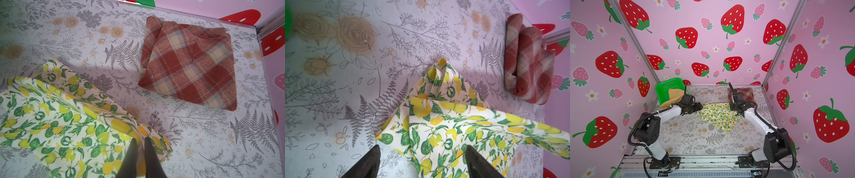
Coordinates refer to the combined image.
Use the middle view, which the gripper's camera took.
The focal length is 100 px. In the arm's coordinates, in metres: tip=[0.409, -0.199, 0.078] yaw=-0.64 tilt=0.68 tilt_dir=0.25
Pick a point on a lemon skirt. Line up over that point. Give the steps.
Lemon skirt: pixel (447, 131)
Going straight down, the gripper lands at: (405, 133)
Error right in the image ≈ 0.067 m
Error up in the image ≈ -0.004 m
Image right, in the arm's axes = (cos(yaw), sin(yaw)) = (cos(-0.64), sin(-0.64)) = (0.802, -0.597)
Image up, in the arm's axes = (-sin(yaw), cos(yaw)) = (0.597, 0.802)
Move = error right × image right + error up × image up = 0.067 × (0.802, -0.597) + (-0.004) × (0.597, 0.802) = (0.051, -0.043) m
New position = tip + move = (0.409, -0.199) + (0.051, -0.043) = (0.460, -0.242) m
Length of the move = √(0.051² + (-0.043)²) = 0.067 m
Lined up to begin with (within 0.02 m)? 0.067 ≥ 0.02, so no
